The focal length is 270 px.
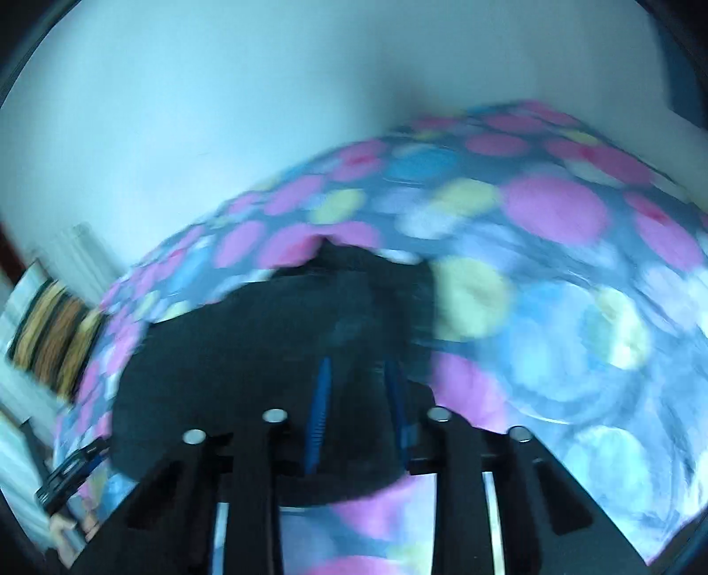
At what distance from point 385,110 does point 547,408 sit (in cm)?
80.2

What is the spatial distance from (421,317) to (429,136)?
0.52m

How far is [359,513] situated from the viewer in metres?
0.15

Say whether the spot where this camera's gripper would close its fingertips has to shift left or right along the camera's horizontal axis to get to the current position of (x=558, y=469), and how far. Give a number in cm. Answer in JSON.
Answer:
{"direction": "right", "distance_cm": 5.1}

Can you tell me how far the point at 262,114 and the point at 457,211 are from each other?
2.175 feet

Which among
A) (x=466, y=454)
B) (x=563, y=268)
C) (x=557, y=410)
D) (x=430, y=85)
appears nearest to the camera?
(x=466, y=454)

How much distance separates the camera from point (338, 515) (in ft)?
0.49

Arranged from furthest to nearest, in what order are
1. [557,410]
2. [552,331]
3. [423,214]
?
[423,214]
[552,331]
[557,410]

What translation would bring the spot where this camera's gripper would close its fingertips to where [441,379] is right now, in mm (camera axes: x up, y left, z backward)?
(-29, -63, -66)

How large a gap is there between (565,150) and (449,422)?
55.7cm

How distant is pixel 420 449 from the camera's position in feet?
0.21

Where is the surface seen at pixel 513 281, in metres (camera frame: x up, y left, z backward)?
(0.013, -0.146, -0.226)

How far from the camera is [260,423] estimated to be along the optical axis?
0.07 meters

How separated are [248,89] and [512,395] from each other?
890mm

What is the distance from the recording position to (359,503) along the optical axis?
0.15 meters

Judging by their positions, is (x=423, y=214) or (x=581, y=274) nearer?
(x=581, y=274)

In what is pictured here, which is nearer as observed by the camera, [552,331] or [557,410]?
[557,410]

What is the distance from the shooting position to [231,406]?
0.21 m

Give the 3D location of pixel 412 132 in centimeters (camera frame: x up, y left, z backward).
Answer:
(42.6, -14.2, -60.6)

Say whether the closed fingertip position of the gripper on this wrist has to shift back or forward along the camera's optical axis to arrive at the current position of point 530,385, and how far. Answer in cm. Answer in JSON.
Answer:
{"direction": "forward", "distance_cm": 3.0}

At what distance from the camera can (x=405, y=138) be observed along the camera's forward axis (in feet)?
1.93

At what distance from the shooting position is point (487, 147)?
1.406ft

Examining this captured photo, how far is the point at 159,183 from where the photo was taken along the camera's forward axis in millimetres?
721

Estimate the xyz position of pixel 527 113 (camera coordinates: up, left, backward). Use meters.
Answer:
(0.502, -0.467, -0.509)

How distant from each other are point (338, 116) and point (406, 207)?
1.628ft

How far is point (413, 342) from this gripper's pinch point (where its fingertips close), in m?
0.10

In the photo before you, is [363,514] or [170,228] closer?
[363,514]
